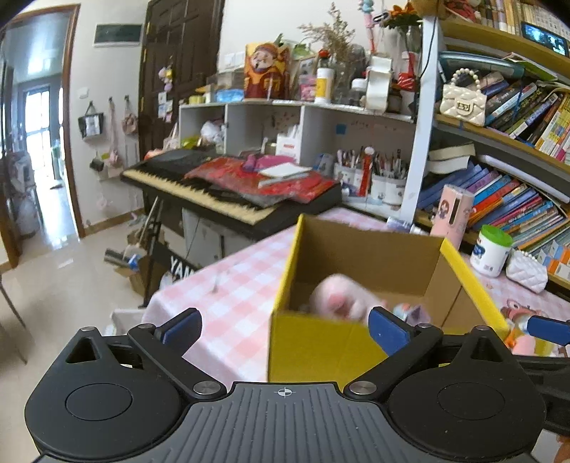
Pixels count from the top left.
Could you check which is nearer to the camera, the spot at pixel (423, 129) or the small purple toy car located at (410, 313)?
the small purple toy car located at (410, 313)
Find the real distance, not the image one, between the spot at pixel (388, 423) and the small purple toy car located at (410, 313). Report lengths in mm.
312 mm
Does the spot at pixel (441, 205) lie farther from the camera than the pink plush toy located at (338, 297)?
yep
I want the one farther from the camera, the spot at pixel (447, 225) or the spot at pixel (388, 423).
the spot at pixel (447, 225)
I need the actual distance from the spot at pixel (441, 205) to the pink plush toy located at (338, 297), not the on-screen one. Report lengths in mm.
426 mm
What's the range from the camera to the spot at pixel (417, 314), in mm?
326 mm
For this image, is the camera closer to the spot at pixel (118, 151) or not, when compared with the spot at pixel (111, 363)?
nope
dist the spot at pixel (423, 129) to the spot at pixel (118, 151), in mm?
2444 mm
